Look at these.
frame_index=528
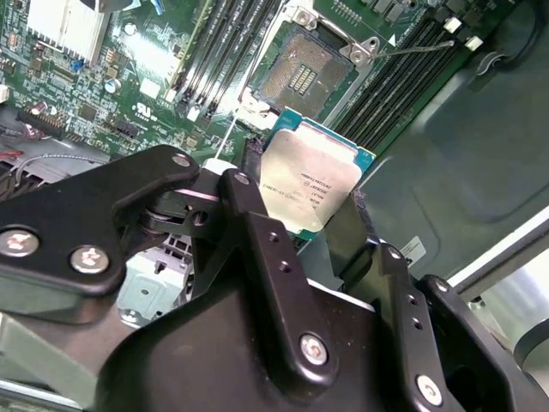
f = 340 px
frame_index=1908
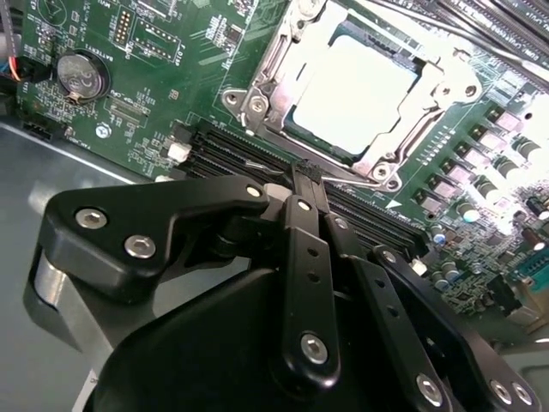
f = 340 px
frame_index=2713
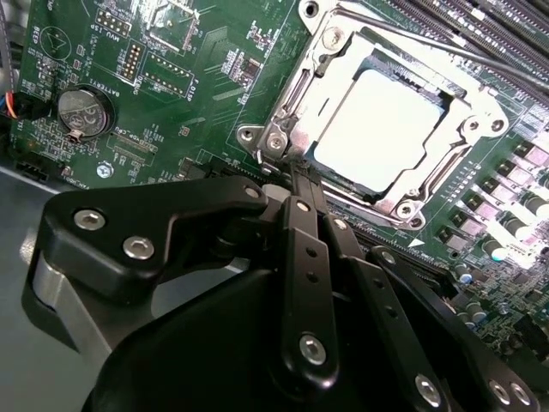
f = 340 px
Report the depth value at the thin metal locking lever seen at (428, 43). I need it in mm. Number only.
131

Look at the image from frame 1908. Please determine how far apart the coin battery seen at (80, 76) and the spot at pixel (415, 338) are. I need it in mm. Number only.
169

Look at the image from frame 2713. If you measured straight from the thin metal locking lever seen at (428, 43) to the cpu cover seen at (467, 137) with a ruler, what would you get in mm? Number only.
43

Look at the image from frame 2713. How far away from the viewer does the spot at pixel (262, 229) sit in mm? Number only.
110

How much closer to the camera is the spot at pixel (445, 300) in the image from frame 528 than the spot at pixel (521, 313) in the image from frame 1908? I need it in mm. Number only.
88

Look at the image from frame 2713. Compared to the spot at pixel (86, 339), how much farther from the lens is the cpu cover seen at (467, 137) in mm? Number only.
78

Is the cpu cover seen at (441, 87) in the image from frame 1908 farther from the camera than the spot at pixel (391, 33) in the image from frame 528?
No.

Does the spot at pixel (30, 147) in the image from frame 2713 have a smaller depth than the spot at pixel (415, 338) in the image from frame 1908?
No.

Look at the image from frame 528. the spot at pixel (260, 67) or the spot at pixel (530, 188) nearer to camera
spot at pixel (530, 188)

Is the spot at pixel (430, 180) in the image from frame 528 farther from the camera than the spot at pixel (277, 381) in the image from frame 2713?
Yes.

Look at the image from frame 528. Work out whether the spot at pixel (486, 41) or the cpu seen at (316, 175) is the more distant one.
spot at pixel (486, 41)

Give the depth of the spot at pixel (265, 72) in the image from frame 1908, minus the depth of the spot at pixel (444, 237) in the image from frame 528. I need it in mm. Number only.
-40

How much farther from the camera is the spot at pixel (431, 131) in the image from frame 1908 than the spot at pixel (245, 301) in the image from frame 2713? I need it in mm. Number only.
87

